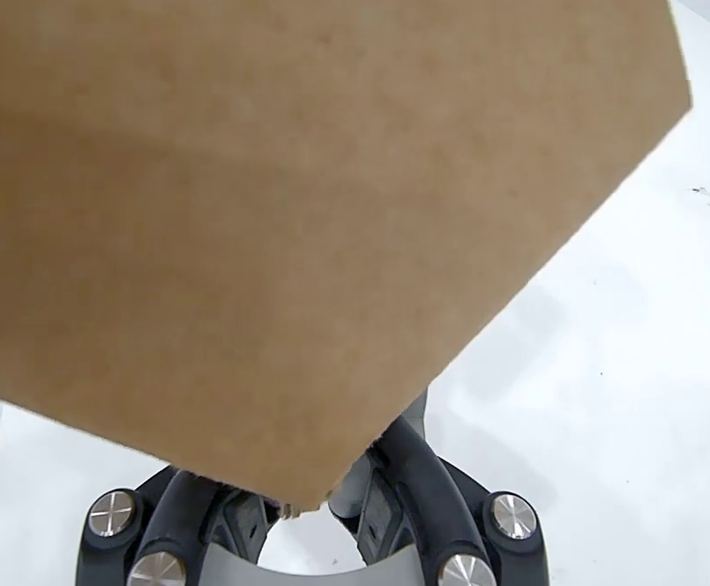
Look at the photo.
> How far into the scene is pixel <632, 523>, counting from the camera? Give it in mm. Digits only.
179
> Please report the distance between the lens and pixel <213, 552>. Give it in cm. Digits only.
6.3
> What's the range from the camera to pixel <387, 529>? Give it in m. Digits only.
0.079
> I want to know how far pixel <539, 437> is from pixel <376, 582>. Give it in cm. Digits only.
16.7
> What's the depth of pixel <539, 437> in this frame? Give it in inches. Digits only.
8.0
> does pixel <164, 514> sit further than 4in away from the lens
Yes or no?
No
